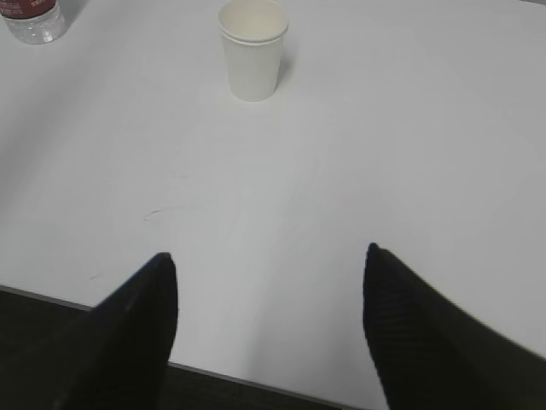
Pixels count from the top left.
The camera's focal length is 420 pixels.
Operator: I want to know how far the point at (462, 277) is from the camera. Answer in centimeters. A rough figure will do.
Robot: 37 cm.
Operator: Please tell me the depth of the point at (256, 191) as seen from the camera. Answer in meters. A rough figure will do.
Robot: 0.41 m.
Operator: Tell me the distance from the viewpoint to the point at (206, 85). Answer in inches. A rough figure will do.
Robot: 19 in.
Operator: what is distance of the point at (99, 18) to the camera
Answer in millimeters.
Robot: 547 mm.
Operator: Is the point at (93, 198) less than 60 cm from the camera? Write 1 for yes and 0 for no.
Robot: 1
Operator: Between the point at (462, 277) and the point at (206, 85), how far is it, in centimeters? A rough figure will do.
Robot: 34 cm.
